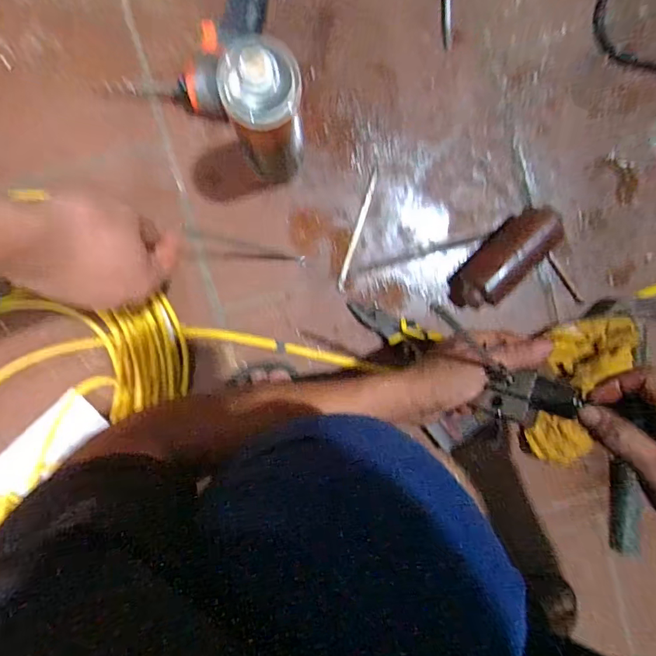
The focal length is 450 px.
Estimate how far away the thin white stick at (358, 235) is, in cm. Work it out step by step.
Edge pixels: (377, 169), (339, 291)
True size ~ 15.4 cm
Size in the image = sqrt((377 - 339)**2 + (291 - 169)**2) = 128 px
Distance = focal length * true size / size in the image = 450 * 15.4 / 128 = 54.1 cm
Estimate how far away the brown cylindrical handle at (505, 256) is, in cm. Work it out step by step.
Edge pixels: (553, 208), (456, 307)
True size ~ 16.3 cm
Size in the image = sqrt((553 - 456)**2 + (307 - 208)**2) = 139 px
Distance = focal length * true size / size in the image = 450 * 16.3 / 139 = 52.8 cm
